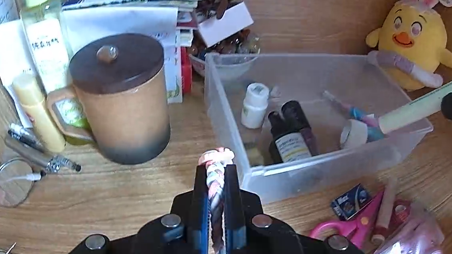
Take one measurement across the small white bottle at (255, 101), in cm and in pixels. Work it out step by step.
True size ≈ 5.4 cm
Endpoints: (249, 128), (260, 83)
Apparent size = √((260 - 249)² + (128 - 83)²) = 46 px
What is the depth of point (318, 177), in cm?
20.9
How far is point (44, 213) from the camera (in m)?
0.193
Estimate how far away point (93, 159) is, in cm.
25.1
